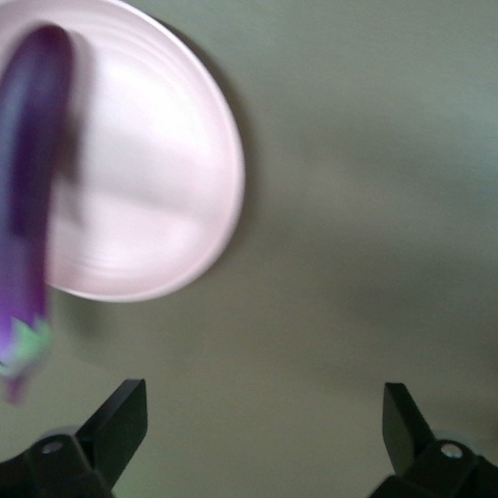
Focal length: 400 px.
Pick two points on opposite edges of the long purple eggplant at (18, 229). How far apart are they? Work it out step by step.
Actual size ≈ 23.0 cm
Edge pixels: (6, 382), (36, 28)
Size in pixels = √((36 - 6)² + (382 - 28)²) = 355 px
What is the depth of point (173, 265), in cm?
29.6
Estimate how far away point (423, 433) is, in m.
0.116
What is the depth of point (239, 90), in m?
0.260
